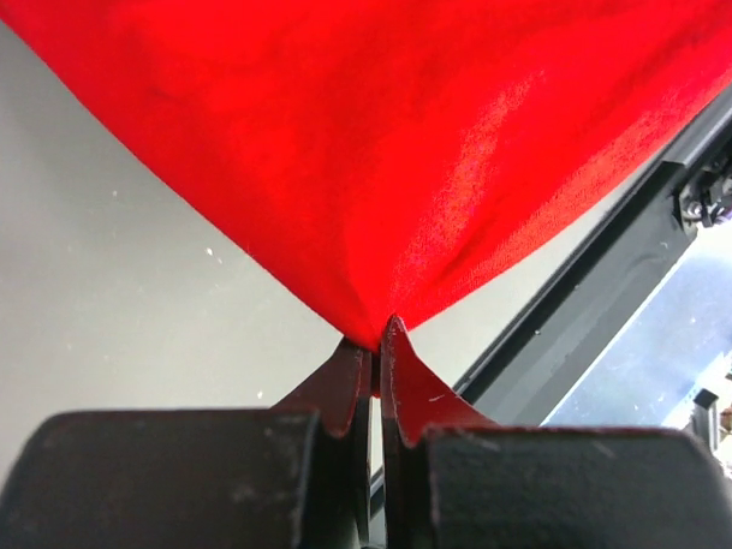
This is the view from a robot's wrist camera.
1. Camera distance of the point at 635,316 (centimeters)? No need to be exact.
48 centimeters
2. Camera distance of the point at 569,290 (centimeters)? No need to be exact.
40 centimeters
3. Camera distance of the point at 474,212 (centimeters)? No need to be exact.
14 centimeters
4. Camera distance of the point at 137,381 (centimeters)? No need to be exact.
22 centimeters
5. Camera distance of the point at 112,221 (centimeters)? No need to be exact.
18 centimeters
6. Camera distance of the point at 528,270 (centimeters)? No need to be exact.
35 centimeters
